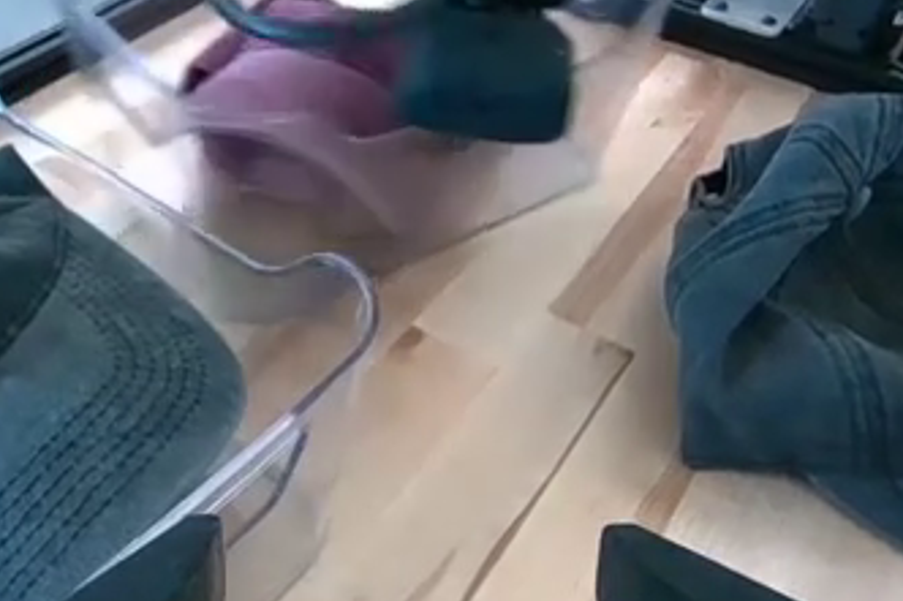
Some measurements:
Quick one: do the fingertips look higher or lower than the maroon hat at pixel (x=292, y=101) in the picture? lower
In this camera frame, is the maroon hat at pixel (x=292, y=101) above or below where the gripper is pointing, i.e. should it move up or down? up
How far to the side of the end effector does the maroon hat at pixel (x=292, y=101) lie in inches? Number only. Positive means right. -1.2
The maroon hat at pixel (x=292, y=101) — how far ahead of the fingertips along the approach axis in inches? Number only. 10.7
